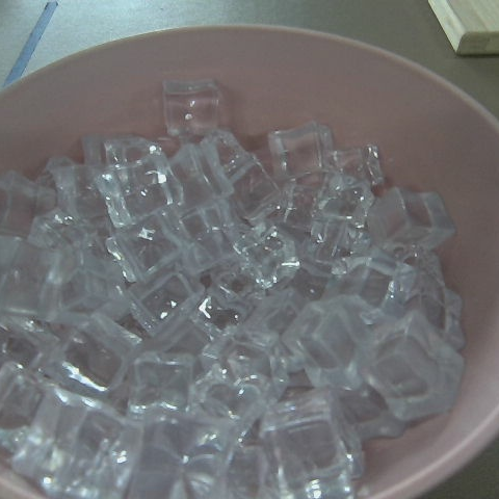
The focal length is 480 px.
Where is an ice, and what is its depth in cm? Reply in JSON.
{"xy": [192, 99], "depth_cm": 22.5}
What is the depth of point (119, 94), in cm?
21.6
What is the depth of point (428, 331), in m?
0.145
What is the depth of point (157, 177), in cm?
19.7
